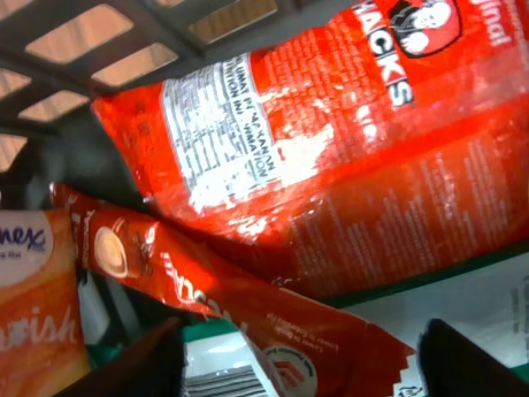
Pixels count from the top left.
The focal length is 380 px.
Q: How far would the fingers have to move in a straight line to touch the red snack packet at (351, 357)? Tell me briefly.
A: Approximately 23 mm.
